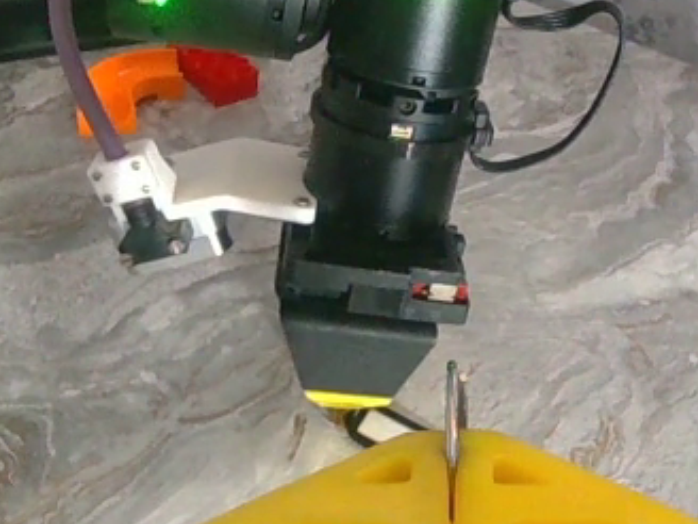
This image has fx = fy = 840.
Q1. For my depth test, please say which of the thin metal key seen at [452, 427] and point [384, 424] is the farther object.
(A) point [384, 424]
(B) the thin metal key seen at [452, 427]
A1. (A) point [384, 424]

Q2. So how far away from us is point [79, 239] in this picture?
(A) 44.0cm
(B) 20.8cm
(C) 9.8cm
A2. (A) 44.0cm

Q3. whats closer to the camera point [160, 337] or point [250, 92]
(A) point [160, 337]
(B) point [250, 92]
A3. (A) point [160, 337]

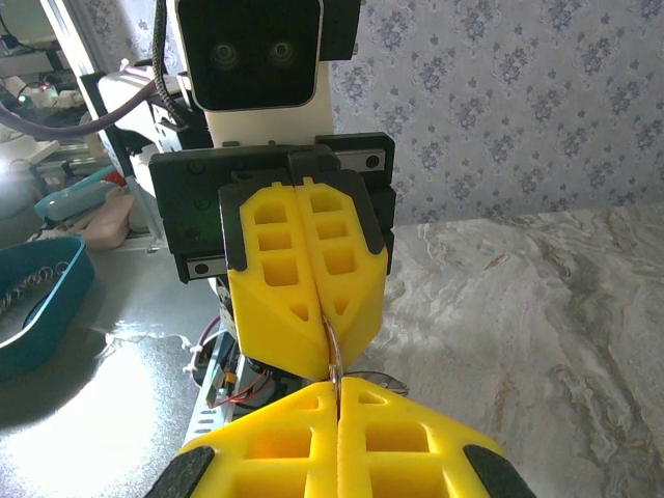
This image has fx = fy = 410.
Q4. For my depth test, please say which of point [174, 402] and point [492, 275] is the farther object.
(A) point [492, 275]
(B) point [174, 402]
A4. (A) point [492, 275]

Q5. So how far away from us is point [442, 307] in this picture?
(A) 79.0cm
(B) 177.9cm
(C) 52.7cm
(D) 118.6cm
A5. (C) 52.7cm

Q6. whats closer to the camera point [625, 42] or point [198, 83]
(A) point [198, 83]
(B) point [625, 42]
A6. (A) point [198, 83]

